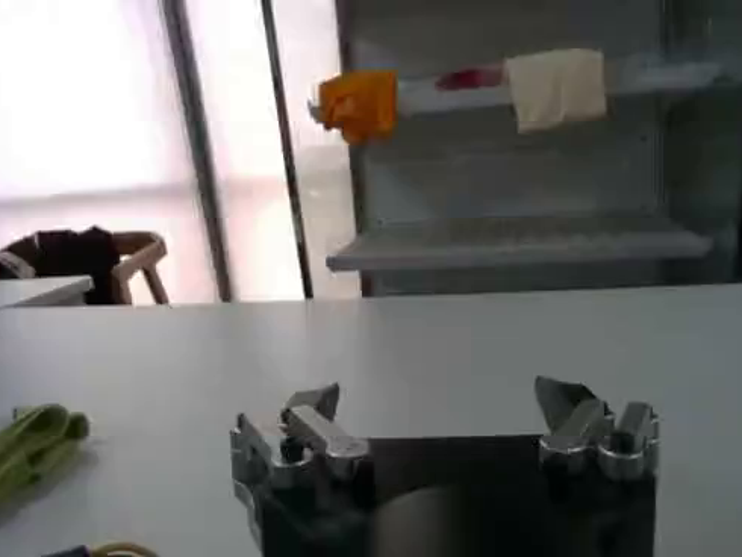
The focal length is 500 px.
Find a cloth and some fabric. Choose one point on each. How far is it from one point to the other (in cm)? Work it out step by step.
Cloth: at (554, 77), depth ≈ 106.0 cm
Fabric: at (3, 450), depth ≈ 33.2 cm
Offset in the image plane ≈ 78.3 cm
Depth offset = 106.0 − 33.2 = 72.8 cm
Distance = √(offset in the image plane² + depth offset²) = √(78.3² + 72.8²) = 106.9 cm
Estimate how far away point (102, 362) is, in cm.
54.8
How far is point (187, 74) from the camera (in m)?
1.807
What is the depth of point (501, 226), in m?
1.406
